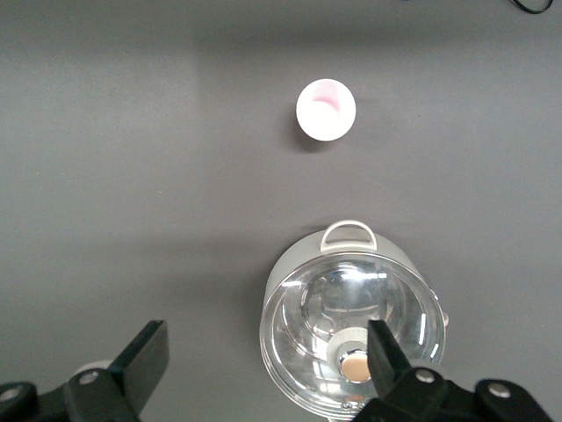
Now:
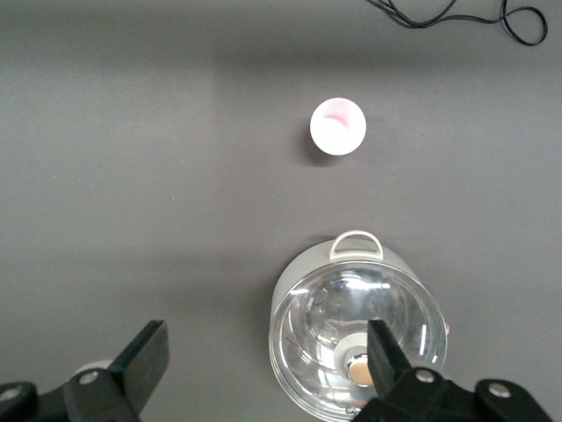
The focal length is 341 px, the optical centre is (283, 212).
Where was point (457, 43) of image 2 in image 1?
[455, 14]
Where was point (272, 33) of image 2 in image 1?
[255, 12]
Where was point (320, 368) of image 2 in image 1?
[314, 361]
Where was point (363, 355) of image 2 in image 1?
[357, 351]
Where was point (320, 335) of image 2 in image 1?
[316, 326]
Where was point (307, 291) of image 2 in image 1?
[300, 283]
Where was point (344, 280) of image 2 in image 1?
[339, 271]
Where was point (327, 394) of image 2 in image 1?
[320, 386]
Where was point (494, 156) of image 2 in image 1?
[495, 135]
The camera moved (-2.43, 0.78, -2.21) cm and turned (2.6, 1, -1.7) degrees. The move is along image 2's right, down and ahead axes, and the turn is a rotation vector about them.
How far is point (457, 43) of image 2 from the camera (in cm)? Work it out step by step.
Match in image 1: (455, 14)
Lens distortion: small
With the camera's turn undone = (455, 14) rotated by (-2.6, -1, 1.7) degrees = (449, 41)
Shift in x = 449 − 457 = -8 px, too small to triangulate
Depth ≈ 52.3 cm
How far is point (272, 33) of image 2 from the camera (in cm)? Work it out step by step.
Match in image 1: (255, 12)
Lens distortion: small
With the camera's turn undone = (255, 12) rotated by (-2.6, -1, 1.7) degrees = (255, 31)
Shift in x = 255 − 272 = -17 px
Pixels from centre = 255 − 283 = -28 px
Depth = (focal length × move right − pixels from centre × move ahead) ÷ shift = (341 × (-2.43) − (-28) × (-2.21)) ÷ (-17) = (-828.63 − 61.88) ÷ (-17) = -890.51 ÷ (-17) = 52.4 cm
